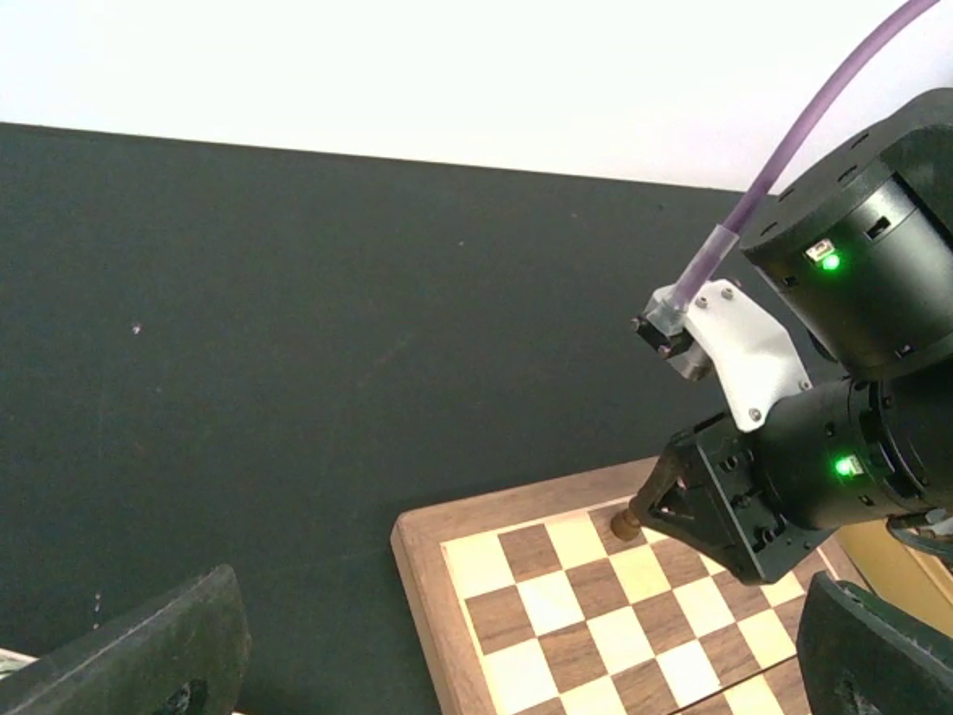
**Question:** Which way should you move, and how far in each direction, so you point directly at the board @ (x=595, y=655)? No need to be exact. Reply in plain English.
**Answer:** 0.04 m to the right and 0.20 m down should do it.

**Question:** How much further along its pointing direction must the tool tip go to reach the level of the board @ (x=595, y=655)? No need to be exact. Reply in plain English.
**Answer:** 0.17 m.

